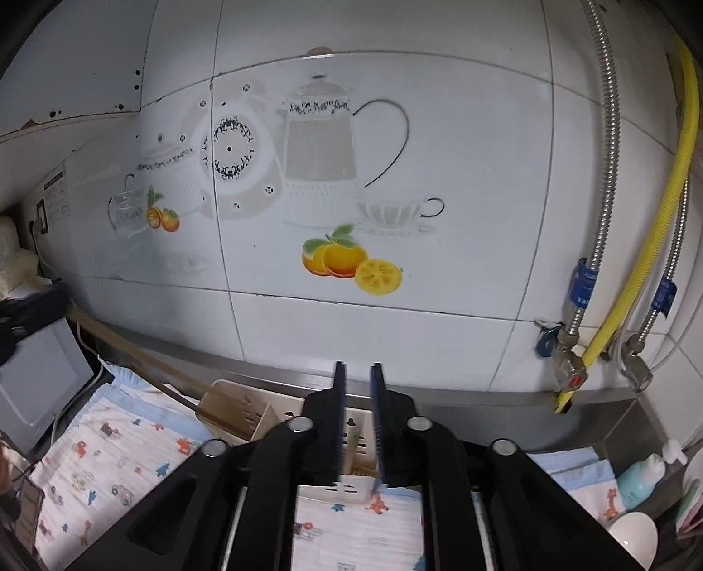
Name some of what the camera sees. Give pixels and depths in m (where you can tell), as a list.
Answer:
- yellow hose (636, 283)
- grey appliance (34, 378)
- tiled wall (446, 151): 0.209 m
- chopstick (129, 348)
- blue bottle (643, 478)
- white bowl (634, 539)

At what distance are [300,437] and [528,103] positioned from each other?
0.938 feet

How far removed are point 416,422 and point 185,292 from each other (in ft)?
1.157

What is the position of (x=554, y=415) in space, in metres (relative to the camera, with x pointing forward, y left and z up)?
(0.283, -0.286, -0.178)

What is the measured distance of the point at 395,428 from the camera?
7.9 centimetres

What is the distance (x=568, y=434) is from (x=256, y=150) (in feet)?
1.884

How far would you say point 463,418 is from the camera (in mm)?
310

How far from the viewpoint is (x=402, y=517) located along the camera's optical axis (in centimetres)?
25.2

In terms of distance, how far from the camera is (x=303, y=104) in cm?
21.0

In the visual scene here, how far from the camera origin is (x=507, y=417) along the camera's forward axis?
0.298 m

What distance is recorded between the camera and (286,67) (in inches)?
7.65

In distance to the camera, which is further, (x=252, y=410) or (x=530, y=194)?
(x=252, y=410)

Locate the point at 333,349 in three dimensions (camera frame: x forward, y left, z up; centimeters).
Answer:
(32.1, 2.1, -7.5)

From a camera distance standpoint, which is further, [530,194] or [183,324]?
[183,324]

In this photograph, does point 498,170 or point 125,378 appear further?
point 125,378

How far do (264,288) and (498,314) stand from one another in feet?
0.840

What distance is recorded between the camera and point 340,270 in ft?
0.906

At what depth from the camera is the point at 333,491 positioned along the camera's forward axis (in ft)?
0.823
